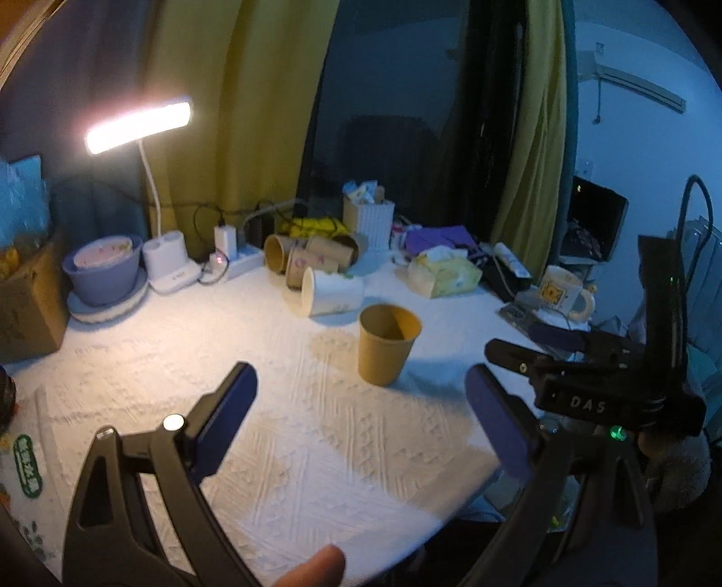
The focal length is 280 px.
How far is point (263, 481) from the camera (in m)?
0.192
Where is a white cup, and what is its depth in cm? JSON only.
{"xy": [333, 292], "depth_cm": 39.3}
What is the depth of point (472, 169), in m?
1.048
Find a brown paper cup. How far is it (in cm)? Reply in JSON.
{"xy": [387, 344], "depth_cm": 27.3}
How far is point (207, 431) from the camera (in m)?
0.070
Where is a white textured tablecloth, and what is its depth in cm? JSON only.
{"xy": [293, 443], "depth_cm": 23.4}
